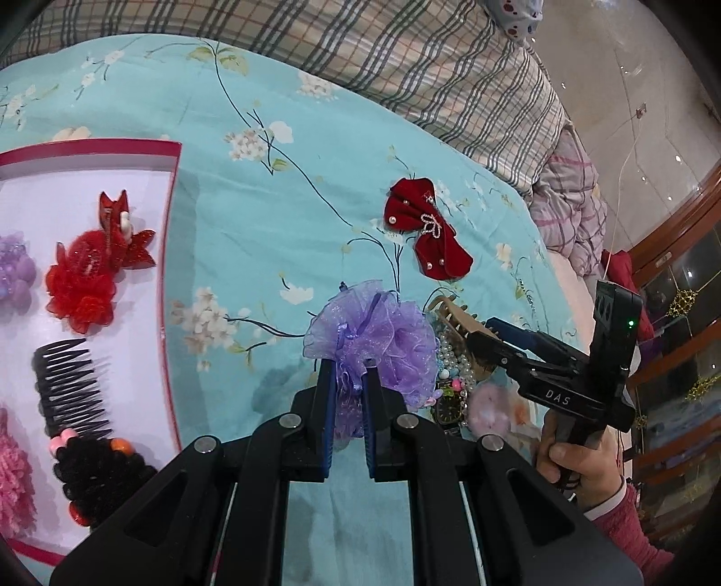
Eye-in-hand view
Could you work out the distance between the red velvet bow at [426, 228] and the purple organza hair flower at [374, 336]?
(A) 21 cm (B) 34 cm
(A)
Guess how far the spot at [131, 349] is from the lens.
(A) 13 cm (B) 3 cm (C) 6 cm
(A)
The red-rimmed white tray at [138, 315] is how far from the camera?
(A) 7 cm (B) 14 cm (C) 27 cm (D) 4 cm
(B)
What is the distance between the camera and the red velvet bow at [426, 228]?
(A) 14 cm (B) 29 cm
(B)
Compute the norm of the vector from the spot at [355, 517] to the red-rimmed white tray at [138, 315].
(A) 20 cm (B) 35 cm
(A)
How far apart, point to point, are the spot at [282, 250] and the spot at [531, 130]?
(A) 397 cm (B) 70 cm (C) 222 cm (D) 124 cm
(B)
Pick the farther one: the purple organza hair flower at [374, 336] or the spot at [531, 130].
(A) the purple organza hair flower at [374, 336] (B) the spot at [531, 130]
(B)
